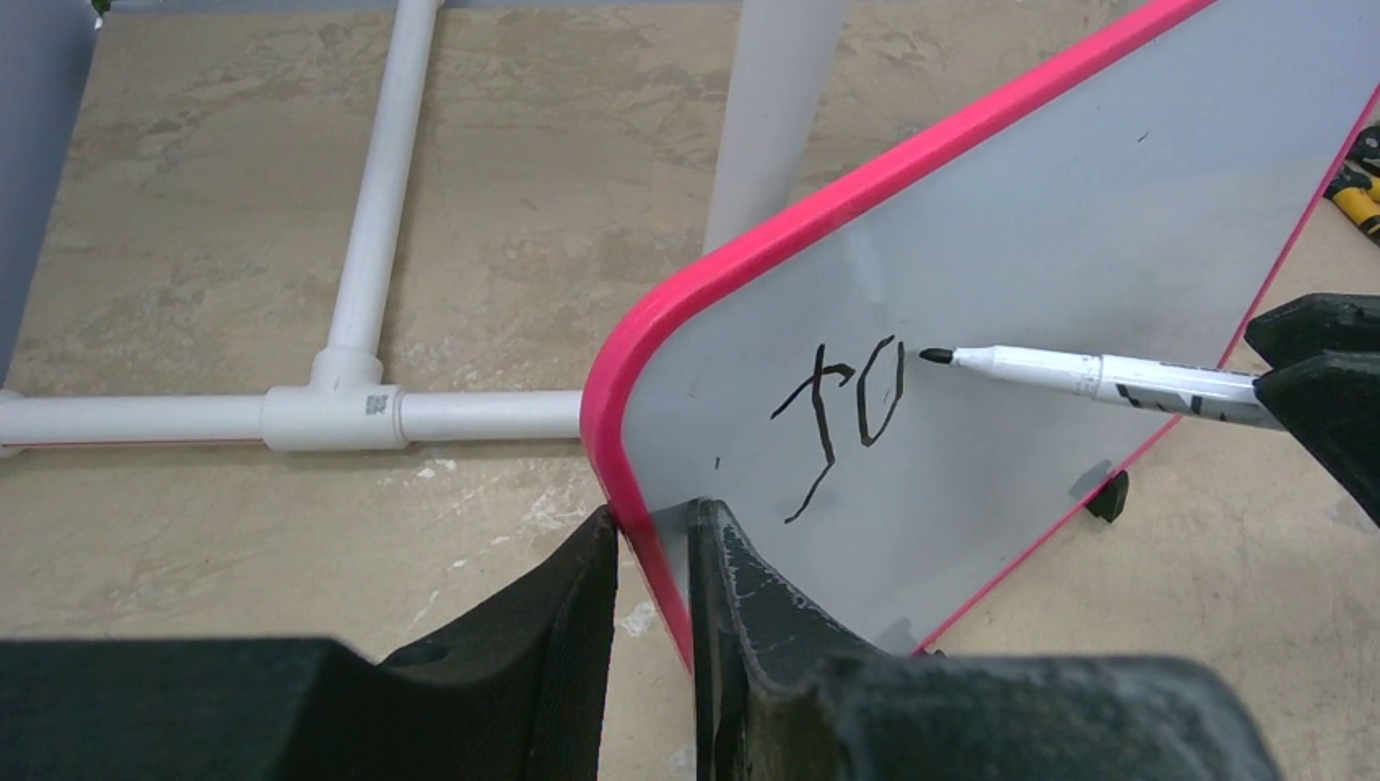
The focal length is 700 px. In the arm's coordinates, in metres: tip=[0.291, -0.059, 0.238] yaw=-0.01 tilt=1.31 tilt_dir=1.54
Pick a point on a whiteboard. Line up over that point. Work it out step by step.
Whiteboard: pixel (1076, 223)
Where the gripper would land: (663, 511)
Offset right in the picture ≈ 0.101 m
Offset up in the picture ≈ 0.072 m
Picture right, in the arm's axes = (cos(yaw), sin(yaw)) = (cos(-0.01), sin(-0.01)) = (1.000, -0.010)
Picture up, in the arm's axes = (-sin(yaw), cos(yaw)) = (0.010, 1.000)
Move = offset right × picture right + offset up × picture up = 0.101 × (1.000, -0.010) + 0.072 × (0.010, 1.000) = (0.102, 0.071) m
Target = tip + move = (0.291, -0.059) + (0.102, 0.071) = (0.393, 0.012) m
Length of the move = √(0.102² + 0.071²) = 0.124 m
Lined up to begin with (within 0.02 m)? 0.124 ≥ 0.02, so no
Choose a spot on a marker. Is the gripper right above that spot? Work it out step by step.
Marker: pixel (1175, 389)
Where the gripper would land: (663, 511)
Offset right in the picture ≈ 0.103 m
Offset up in the picture ≈ 0.019 m
Picture right, in the arm's axes = (cos(yaw), sin(yaw)) = (cos(-0.01), sin(-0.01)) = (1.000, -0.010)
Picture up, in the arm's axes = (-sin(yaw), cos(yaw)) = (0.010, 1.000)
Move = offset right × picture right + offset up × picture up = 0.103 × (1.000, -0.010) + 0.019 × (0.010, 1.000) = (0.103, 0.018) m
Target = tip + move = (0.291, -0.059) + (0.103, 0.018) = (0.394, -0.041) m
Length of the move = √(0.103² + 0.018²) = 0.105 m
Lined up (within 0.02 m)? 0.105 ≥ 0.02, so no
